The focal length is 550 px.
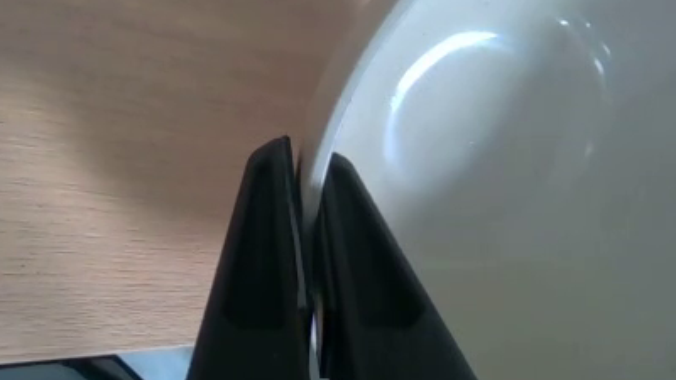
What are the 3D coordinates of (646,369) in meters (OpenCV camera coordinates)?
(0.078, 0.046, 0.152)

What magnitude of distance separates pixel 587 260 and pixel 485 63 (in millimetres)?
64

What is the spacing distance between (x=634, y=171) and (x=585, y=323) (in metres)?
0.04

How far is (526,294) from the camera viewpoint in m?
0.16

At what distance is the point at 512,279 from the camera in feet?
0.54

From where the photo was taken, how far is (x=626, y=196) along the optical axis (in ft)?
0.55

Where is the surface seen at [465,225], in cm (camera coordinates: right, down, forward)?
(3.6, 1.0, 16.7)

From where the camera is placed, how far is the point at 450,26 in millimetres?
139

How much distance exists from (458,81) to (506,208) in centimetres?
4.3

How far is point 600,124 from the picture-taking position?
6.54 inches

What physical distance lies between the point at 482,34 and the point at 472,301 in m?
0.07

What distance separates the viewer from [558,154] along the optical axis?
6.62 inches

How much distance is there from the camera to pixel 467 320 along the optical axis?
15.8 centimetres

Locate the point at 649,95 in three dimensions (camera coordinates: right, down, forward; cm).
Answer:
(8.4, -2.6, 16.2)

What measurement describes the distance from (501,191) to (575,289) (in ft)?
0.11

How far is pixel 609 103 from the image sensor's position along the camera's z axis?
0.16 meters

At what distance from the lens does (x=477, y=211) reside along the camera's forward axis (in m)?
0.17

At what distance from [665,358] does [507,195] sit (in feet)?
0.18
